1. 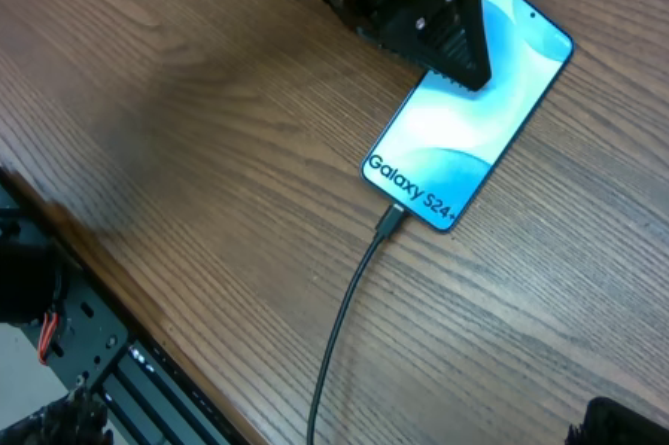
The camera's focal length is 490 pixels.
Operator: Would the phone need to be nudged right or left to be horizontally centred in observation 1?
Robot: left
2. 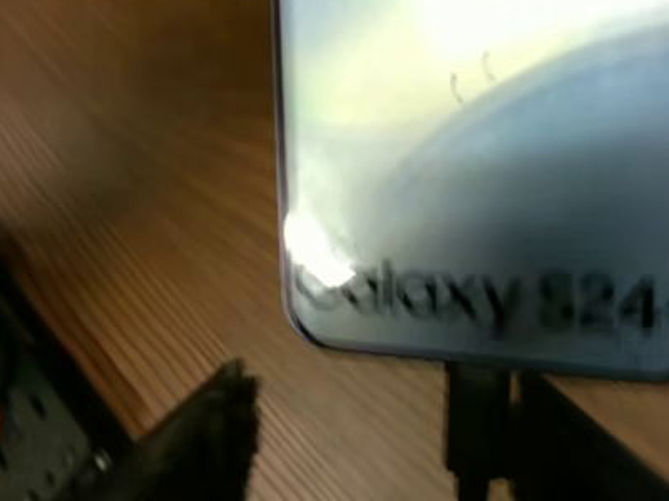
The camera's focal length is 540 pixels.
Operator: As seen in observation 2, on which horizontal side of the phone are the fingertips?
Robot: left
